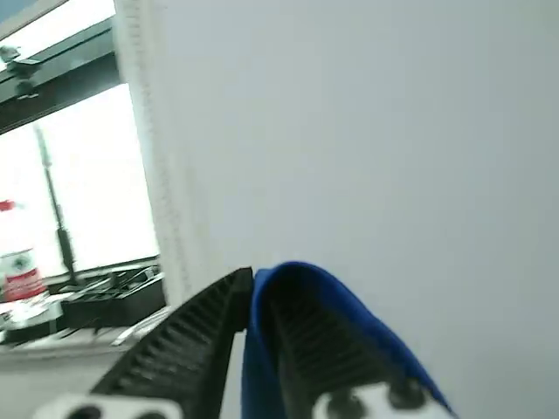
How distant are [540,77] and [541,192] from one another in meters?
0.134

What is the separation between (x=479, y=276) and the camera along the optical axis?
505 mm

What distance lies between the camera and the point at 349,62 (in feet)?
1.792

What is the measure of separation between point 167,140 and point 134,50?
0.529ft

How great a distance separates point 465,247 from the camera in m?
0.508

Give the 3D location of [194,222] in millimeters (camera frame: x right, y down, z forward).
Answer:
(-144, 20, 681)

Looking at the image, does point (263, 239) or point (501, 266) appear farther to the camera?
point (263, 239)

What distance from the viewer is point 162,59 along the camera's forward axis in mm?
669

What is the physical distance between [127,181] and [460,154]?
1026mm

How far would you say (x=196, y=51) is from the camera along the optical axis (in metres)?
0.644

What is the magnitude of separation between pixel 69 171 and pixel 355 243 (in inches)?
45.33

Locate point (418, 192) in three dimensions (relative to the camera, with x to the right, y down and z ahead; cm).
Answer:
(18.7, -2.4, 52.5)

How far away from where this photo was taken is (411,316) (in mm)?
549

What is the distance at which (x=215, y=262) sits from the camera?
0.674 metres

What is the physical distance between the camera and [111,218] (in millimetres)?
1296

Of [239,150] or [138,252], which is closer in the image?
[239,150]

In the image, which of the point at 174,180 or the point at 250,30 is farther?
the point at 174,180

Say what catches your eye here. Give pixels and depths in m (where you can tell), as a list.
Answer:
- cluttered bench [78, 318]: 0.930 m
- plain white wall [367, 131]: 0.545 m
- bright window [78, 183]
